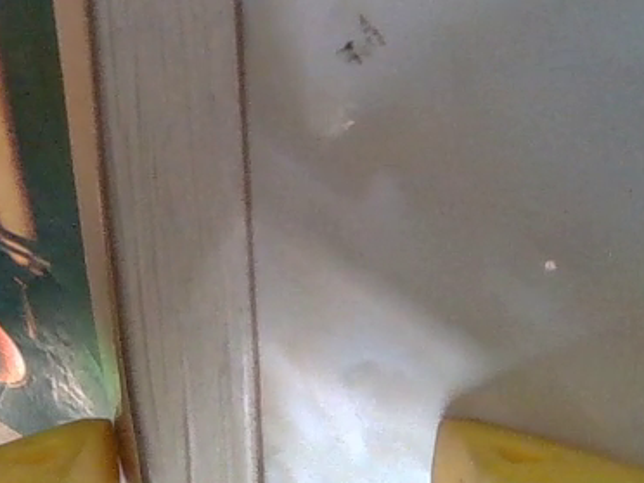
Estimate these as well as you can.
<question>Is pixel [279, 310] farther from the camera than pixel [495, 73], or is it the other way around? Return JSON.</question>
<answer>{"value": "pixel [279, 310]"}</answer>
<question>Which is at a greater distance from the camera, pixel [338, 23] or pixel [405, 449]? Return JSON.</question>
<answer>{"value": "pixel [405, 449]"}</answer>
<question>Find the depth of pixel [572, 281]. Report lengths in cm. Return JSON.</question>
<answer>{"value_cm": 7.6}</answer>
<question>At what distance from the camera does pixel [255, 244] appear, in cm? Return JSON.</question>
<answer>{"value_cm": 9.6}</answer>
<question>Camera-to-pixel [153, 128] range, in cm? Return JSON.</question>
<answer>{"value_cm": 8.8}</answer>
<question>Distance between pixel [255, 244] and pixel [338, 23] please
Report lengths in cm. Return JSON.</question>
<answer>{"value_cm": 3.5}</answer>
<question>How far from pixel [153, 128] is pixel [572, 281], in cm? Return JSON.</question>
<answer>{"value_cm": 5.4}</answer>
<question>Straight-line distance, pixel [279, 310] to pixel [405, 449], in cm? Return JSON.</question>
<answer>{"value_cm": 2.6}</answer>
